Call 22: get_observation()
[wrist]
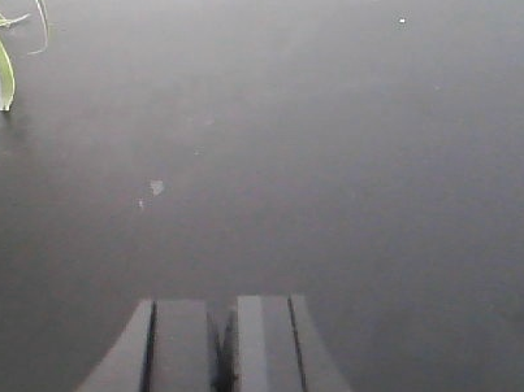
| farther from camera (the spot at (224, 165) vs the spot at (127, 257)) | the spot at (224, 165) |
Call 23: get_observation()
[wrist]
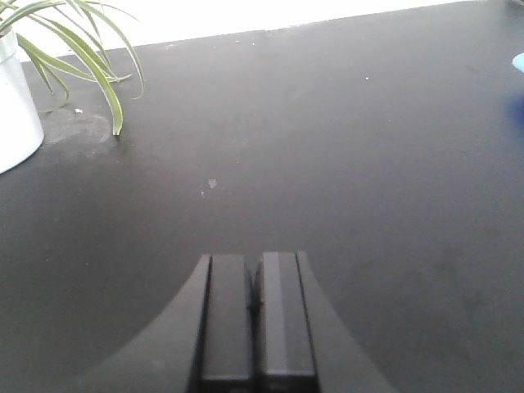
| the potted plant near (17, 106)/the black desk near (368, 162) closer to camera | the black desk |
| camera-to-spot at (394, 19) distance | 721 millimeters |
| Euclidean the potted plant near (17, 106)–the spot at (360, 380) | 492 millimeters |
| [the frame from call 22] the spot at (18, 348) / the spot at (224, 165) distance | 162 millimeters |
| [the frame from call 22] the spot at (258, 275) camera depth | 317 millimeters |
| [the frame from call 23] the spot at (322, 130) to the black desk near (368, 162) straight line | 78 millimeters |
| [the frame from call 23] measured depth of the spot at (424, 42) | 607 millimeters |
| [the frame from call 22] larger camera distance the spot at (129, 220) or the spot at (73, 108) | the spot at (73, 108) |
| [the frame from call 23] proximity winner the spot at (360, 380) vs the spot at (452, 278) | the spot at (360, 380) |
